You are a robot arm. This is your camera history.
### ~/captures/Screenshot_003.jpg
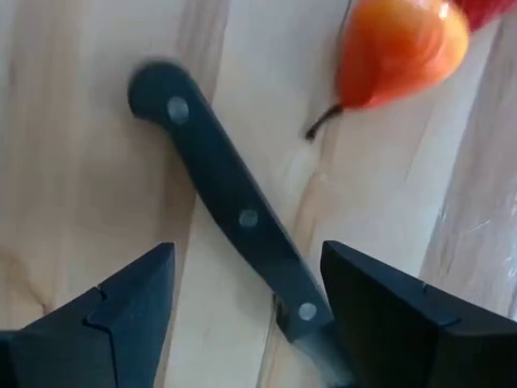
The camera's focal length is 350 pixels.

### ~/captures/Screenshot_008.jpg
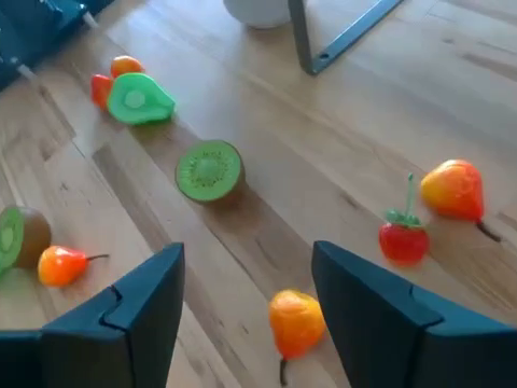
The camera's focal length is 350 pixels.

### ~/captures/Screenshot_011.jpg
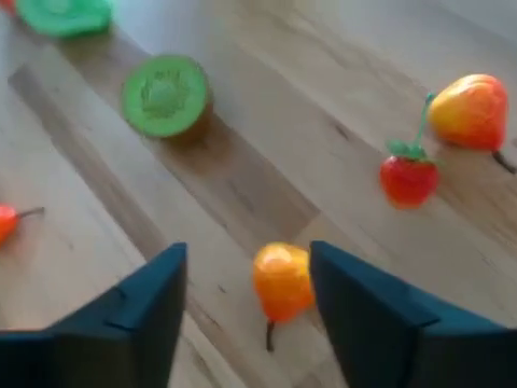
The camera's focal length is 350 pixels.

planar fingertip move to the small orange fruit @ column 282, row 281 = Right: 2 centimeters; down: 3 centimeters.
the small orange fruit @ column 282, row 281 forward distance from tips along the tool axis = 3 centimeters.
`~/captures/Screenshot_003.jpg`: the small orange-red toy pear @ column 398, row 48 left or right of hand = Right.
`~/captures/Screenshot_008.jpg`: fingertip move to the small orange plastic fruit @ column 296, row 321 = Right: 3 centimeters; down: 7 centimeters; forward: 5 centimeters.
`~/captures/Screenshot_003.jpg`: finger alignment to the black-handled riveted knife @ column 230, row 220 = Left: 1 centimeter; up: 1 centimeter.
